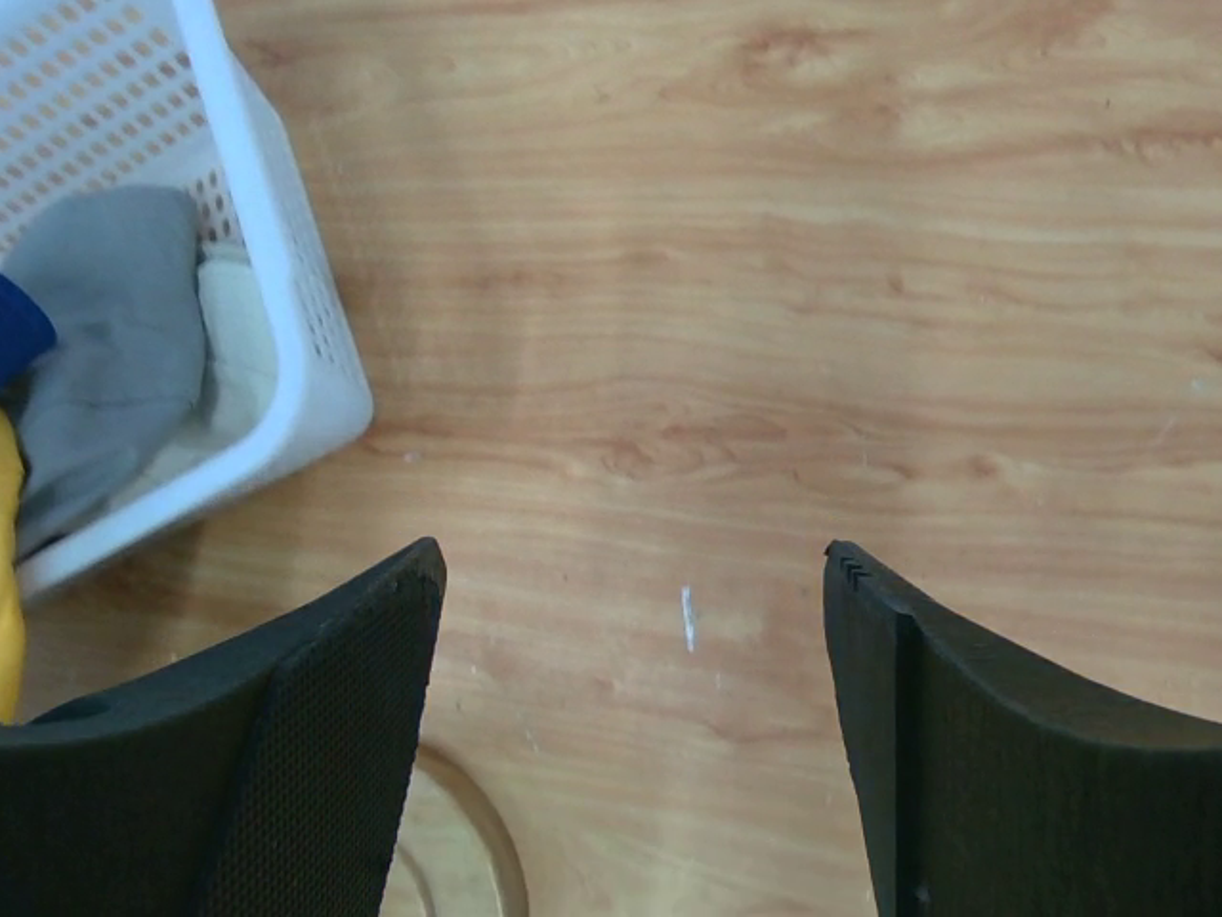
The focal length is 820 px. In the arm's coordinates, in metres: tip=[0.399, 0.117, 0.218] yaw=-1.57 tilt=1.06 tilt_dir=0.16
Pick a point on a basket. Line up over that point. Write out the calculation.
Basket: at (48, 100)
Where the gripper would land: (783, 580)
Gap right in the image ≈ -0.347 m
Gap up in the image ≈ 0.233 m
Image right, in the arm's axes = (cos(yaw), sin(yaw)) = (cos(-1.57), sin(-1.57)) = (0.001, -1.000)
Image up, in the arm's axes = (-sin(yaw), cos(yaw)) = (1.000, 0.001)
Move = gap right × image right + gap up × image up = -0.347 × (0.001, -1.000) + 0.233 × (1.000, 0.001) = (0.233, 0.347) m
Goal = tip + move = (0.399, 0.117) + (0.233, 0.347) = (0.632, 0.464) m
Length of the move = √(0.233² + 0.347²) = 0.418 m
Lined up already (within 0.02 m)? 0.418 ≥ 0.02, so no
